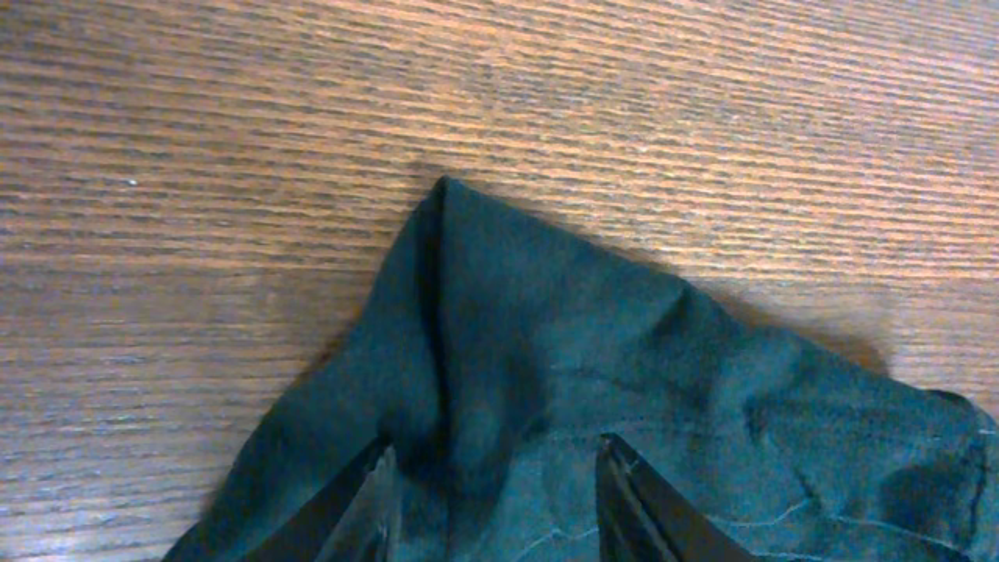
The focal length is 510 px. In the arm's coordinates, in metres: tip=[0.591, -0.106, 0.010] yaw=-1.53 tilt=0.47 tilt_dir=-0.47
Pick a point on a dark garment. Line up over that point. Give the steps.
Dark garment: at (528, 345)
Where the gripper would land: (486, 446)
Error right in the picture ≈ 0.009 m
Error up in the picture ≈ 0.020 m
Picture right, in the arm's axes = (cos(yaw), sin(yaw)) = (cos(-1.53), sin(-1.53)) = (0.041, -0.999)
Picture up, in the arm's axes = (-sin(yaw), cos(yaw)) = (0.999, 0.041)
Move = error right × picture right + error up × picture up = 0.009 × (0.041, -0.999) + 0.020 × (0.999, 0.041) = (0.020, -0.008) m
Target = tip + move = (0.591, -0.106) + (0.020, -0.008) = (0.611, -0.114) m
Length of the move = √(0.020² + (-0.008)²) = 0.022 m
Lined up before moving (within 0.02 m)? 0.022 ≥ 0.02, so no
